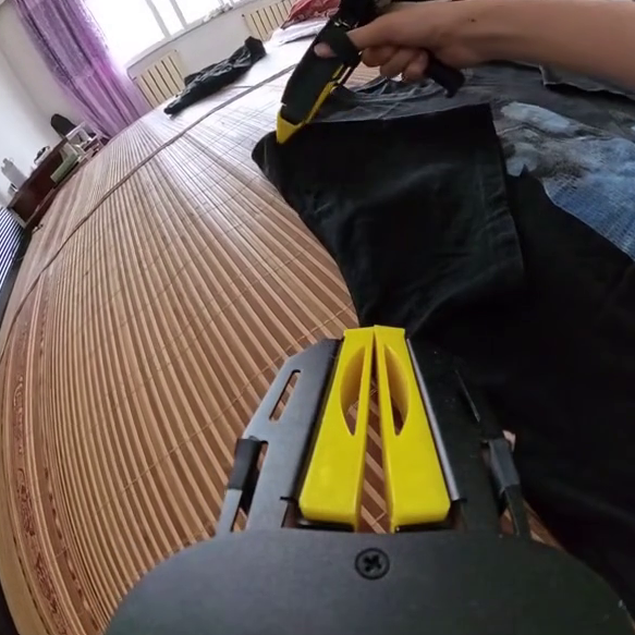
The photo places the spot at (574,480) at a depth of 113 mm.
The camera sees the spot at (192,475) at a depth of 208 mm.
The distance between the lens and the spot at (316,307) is 239 mm.
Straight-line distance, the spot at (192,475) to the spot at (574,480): 257 mm.
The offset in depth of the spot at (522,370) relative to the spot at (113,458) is -88 mm.
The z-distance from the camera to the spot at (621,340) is 134 mm.
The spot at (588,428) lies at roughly 123 mm from the camera.
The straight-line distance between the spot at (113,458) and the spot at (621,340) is 429 mm.
